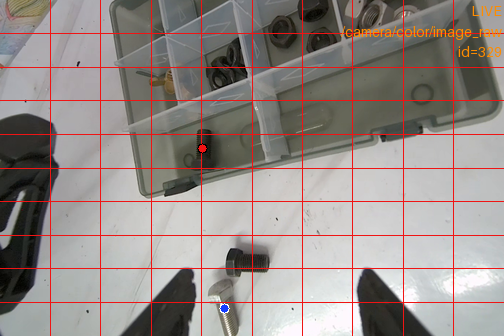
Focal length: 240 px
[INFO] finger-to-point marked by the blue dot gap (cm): 19.6
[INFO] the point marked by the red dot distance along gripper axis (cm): 16.2
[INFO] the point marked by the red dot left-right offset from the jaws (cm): 7.6 left
